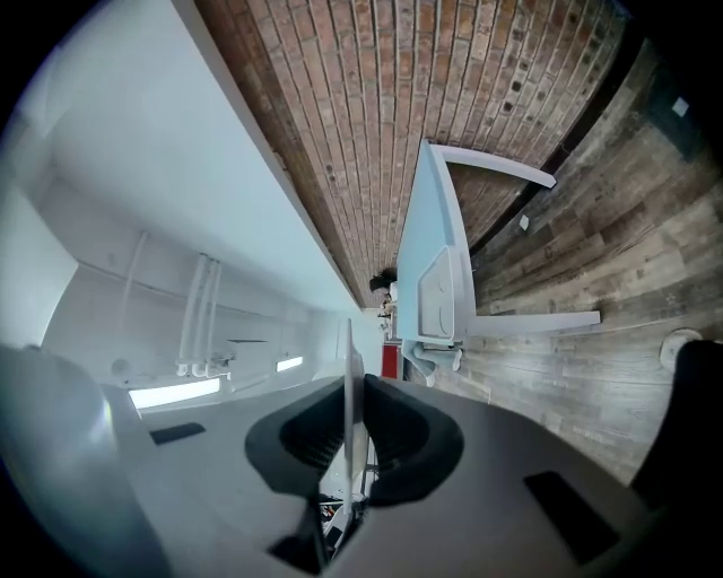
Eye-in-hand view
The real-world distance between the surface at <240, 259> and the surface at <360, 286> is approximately 184 centimeters.
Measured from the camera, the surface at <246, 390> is 215 centimeters away.
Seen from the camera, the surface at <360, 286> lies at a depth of 287 centimeters.
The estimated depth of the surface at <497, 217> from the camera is 98 centimeters.
